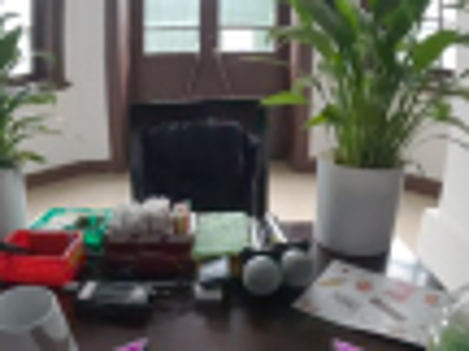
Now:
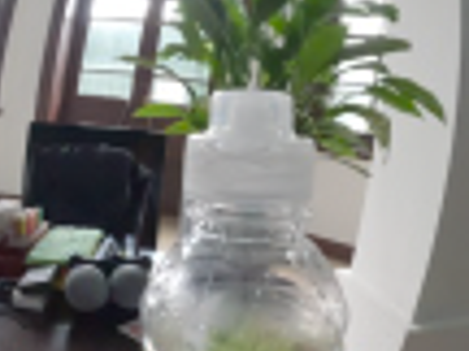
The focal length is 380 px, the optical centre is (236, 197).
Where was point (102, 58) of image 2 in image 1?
[163, 16]
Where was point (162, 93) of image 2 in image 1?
[231, 42]
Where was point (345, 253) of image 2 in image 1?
[432, 190]
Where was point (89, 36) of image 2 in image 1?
out of view
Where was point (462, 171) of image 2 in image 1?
out of view
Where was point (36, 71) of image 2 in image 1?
[101, 39]
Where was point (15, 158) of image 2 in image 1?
[92, 125]
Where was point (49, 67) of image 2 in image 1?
[113, 33]
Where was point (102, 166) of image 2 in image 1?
[214, 142]
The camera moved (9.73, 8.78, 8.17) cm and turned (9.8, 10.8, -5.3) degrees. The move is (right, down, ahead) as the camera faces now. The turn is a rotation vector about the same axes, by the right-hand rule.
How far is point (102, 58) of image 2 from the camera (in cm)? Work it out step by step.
Match in image 1: (163, 16)
Lens distortion: too large to triangulate
Estimated depth: about 329.7 cm
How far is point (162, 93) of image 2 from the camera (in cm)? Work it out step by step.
Match in image 1: (231, 42)
Lens distortion: too large to triangulate
Estimated depth: about 345.6 cm
